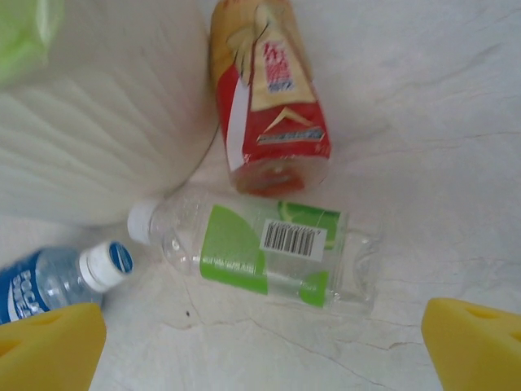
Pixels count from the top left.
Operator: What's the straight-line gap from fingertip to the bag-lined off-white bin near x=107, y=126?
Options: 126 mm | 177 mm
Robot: 126 mm
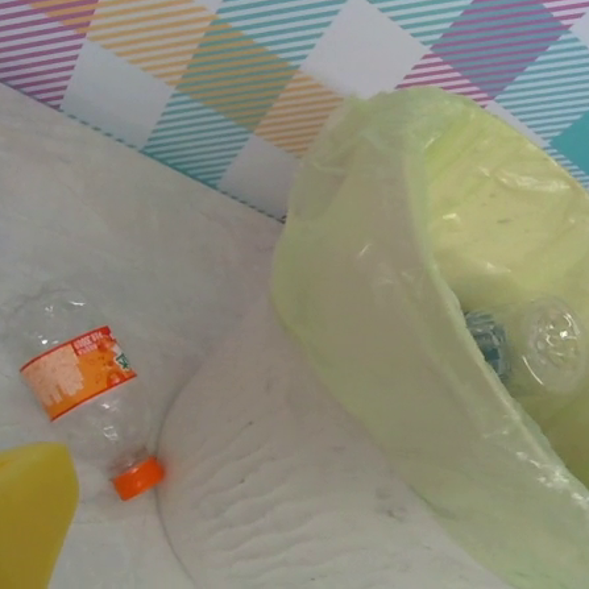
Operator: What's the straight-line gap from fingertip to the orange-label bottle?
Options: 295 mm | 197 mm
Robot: 295 mm
